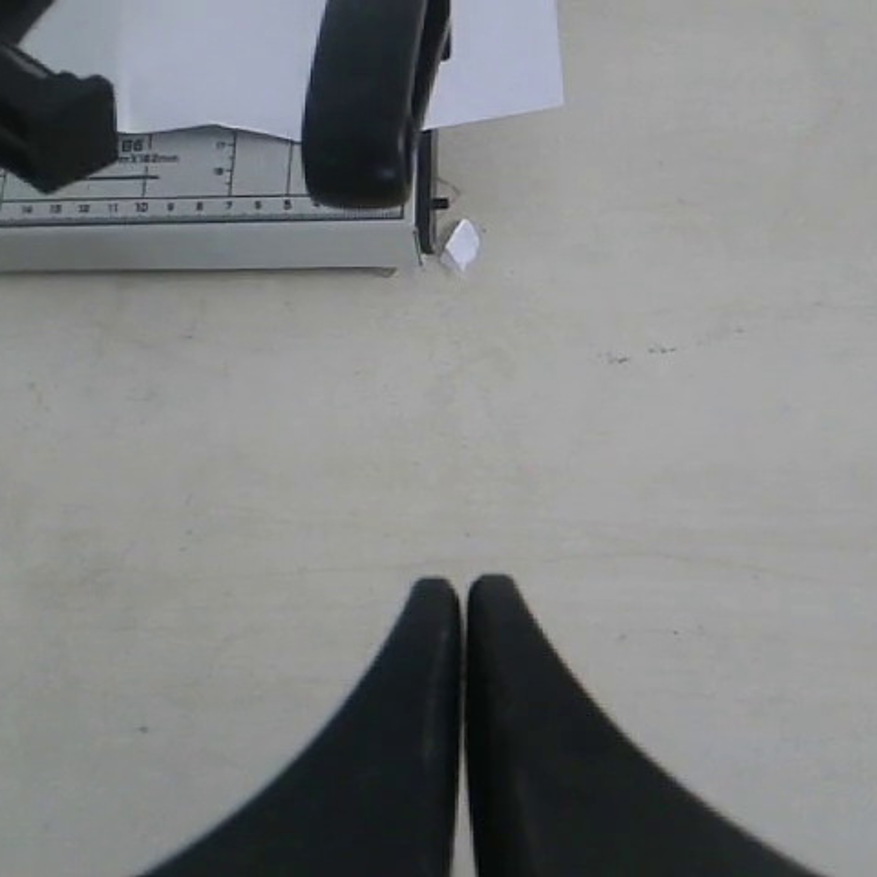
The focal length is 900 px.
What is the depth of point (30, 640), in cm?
30.9
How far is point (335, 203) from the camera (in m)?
0.15
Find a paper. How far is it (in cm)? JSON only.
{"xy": [187, 63], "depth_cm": 32.9}
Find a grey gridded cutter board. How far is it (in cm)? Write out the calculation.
Location: (207, 200)
Endpoints: (163, 134), (164, 269)
Size in the image = √((164 − 163)² + (269 − 134)²) = 135 px
Physical size ≈ 4.8 cm
Distance = focal length × physical size / size in the image = 900 × 4.8 / 135 = 32.0 cm
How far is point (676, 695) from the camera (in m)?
0.29
